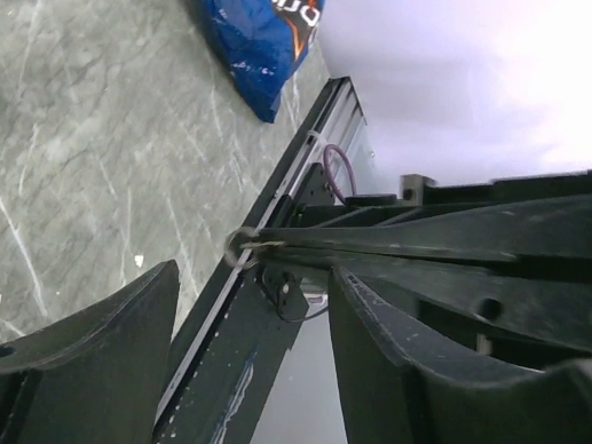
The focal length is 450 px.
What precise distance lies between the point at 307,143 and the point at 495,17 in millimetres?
283

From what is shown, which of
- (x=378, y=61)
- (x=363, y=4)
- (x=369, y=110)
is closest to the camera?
(x=363, y=4)

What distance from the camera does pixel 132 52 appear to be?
0.337 metres

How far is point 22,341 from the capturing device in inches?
3.14

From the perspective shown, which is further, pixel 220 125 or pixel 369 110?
pixel 369 110

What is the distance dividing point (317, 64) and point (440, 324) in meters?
0.513

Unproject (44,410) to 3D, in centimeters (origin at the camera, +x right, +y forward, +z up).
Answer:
(-3.6, 6.1, -2.7)

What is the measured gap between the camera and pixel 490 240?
0.153m

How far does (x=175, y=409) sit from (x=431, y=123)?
559mm

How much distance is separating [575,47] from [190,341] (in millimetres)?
577

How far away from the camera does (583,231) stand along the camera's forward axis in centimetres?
14.6

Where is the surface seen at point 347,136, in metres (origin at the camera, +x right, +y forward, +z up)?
(0.078, 0.690, 0.130)

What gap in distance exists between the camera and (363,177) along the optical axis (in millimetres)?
745

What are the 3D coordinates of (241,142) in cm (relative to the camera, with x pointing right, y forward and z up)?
(-5.7, 45.8, 8.2)

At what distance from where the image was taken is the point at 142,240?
1.121 ft

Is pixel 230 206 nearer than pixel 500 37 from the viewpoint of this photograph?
Yes

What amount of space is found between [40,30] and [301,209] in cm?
33.2

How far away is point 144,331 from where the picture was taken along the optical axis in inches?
4.35

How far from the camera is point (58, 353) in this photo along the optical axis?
73 mm

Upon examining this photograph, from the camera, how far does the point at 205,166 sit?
1.338ft

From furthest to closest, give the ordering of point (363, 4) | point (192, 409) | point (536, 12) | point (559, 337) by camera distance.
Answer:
point (363, 4), point (536, 12), point (192, 409), point (559, 337)

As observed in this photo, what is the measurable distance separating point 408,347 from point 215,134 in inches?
14.54

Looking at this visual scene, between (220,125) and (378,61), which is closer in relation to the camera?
(220,125)
